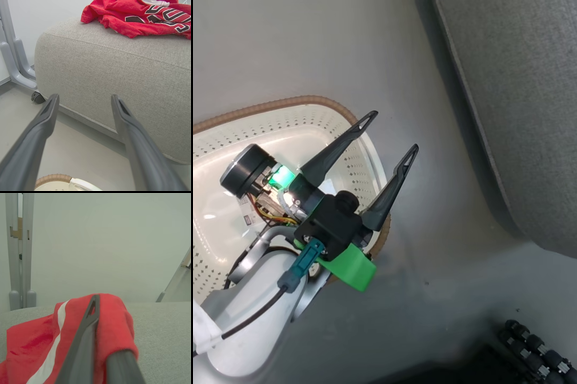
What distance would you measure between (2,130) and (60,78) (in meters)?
0.303

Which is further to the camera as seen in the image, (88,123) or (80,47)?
(88,123)

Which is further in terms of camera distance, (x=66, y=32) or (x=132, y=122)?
(x=66, y=32)

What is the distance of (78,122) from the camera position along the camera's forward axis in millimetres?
500

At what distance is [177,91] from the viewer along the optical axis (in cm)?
25.2

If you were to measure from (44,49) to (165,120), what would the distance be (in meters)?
0.340

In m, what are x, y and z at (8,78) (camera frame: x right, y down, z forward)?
(-0.400, -0.076, 0.552)

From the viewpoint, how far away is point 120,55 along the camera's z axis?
0.278 m

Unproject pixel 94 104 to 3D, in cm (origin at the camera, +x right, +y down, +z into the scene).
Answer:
(-0.3, 2.2, 33.7)

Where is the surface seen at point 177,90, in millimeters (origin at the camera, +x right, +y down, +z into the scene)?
(149, -9, 252)

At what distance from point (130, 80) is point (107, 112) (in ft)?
0.340

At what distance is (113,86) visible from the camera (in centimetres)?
29.1

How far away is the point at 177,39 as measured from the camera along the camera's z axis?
0.943ft

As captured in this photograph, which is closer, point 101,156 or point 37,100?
point 101,156

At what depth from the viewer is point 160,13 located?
0.907 ft

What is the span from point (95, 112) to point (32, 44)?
50.7 cm

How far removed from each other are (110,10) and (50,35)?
16.8 cm

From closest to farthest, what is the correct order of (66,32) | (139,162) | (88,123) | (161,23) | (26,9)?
(139,162) → (161,23) → (66,32) → (88,123) → (26,9)

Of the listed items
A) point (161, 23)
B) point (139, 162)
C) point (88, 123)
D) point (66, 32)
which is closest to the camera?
point (139, 162)

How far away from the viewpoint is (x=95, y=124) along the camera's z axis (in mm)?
390

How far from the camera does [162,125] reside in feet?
0.936

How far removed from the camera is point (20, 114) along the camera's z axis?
495 millimetres

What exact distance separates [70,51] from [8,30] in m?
0.373
